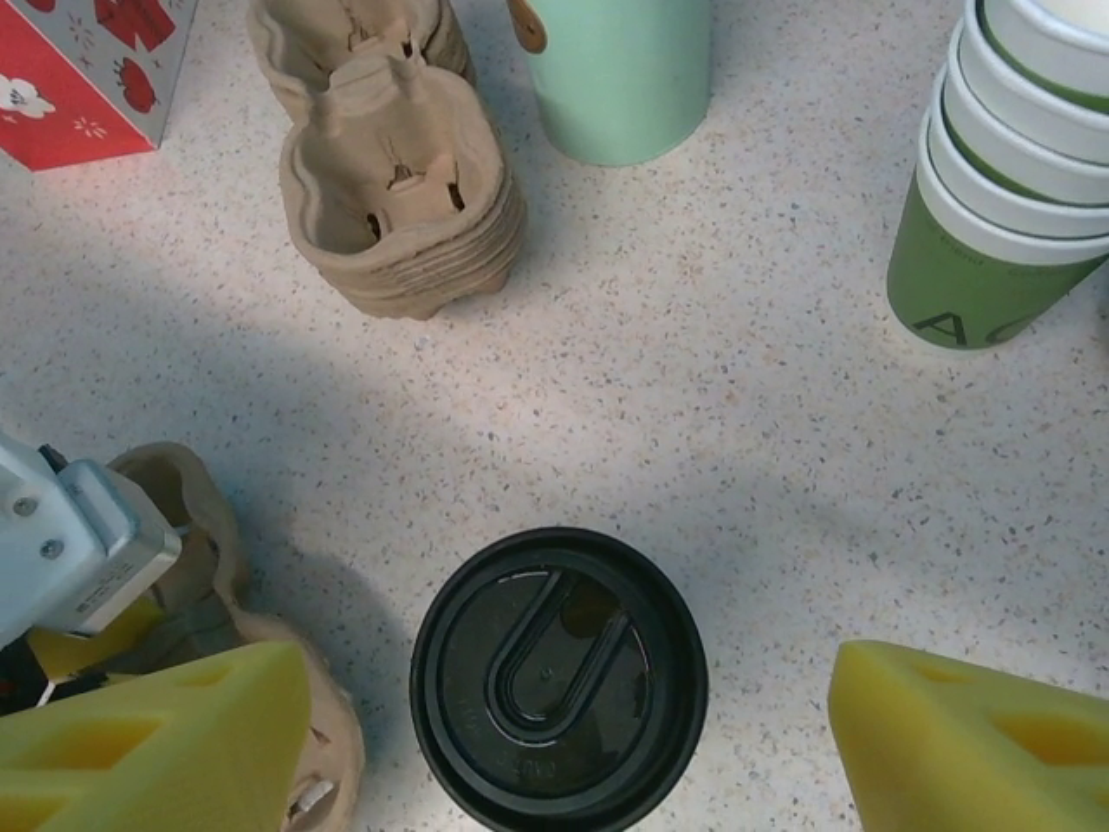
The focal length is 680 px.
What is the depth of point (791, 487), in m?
0.315
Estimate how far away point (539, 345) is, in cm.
36.8
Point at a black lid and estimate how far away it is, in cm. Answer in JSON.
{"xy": [560, 675], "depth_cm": 19.1}
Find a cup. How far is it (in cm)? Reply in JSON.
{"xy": [621, 68], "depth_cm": 34.2}
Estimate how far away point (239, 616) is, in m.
0.298
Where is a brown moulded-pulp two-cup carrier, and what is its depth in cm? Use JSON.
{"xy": [406, 208], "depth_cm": 35.2}
